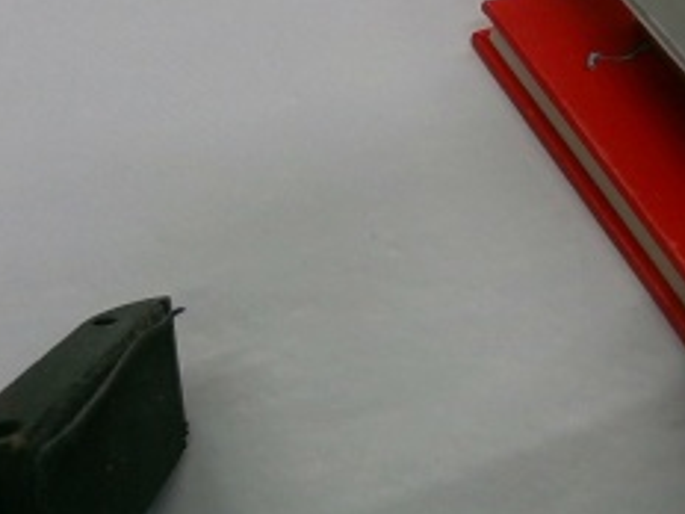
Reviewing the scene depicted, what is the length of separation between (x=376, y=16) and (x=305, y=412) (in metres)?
0.092

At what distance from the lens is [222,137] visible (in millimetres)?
130

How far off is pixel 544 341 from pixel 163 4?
11.2 cm

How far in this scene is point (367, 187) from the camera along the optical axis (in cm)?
12.2

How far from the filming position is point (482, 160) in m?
0.124

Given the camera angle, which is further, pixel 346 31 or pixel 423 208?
pixel 346 31

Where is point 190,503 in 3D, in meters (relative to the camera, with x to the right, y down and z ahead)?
(-0.022, 0.036, 0.095)

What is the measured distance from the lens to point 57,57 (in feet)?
0.465

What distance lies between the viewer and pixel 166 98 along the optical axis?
0.443ft

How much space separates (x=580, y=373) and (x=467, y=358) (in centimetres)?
1.9

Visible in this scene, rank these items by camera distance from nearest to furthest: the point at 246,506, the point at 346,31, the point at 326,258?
the point at 246,506, the point at 326,258, the point at 346,31

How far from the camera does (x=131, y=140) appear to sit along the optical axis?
0.426ft

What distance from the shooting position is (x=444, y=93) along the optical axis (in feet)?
0.439

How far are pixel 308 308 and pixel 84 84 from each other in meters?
0.071

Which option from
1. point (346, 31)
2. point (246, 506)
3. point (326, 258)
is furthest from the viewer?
point (346, 31)

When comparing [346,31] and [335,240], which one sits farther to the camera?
[346,31]

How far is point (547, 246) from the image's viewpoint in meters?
0.114

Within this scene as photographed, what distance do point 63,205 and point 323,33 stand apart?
0.214ft

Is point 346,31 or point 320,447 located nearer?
point 320,447

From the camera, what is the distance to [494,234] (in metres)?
0.116

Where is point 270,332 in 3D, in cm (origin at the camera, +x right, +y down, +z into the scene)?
(-1.2, 1.3, 10.8)

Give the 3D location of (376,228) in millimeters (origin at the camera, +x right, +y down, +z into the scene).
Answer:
(6, -5, 118)

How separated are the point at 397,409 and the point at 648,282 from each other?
0.161 feet
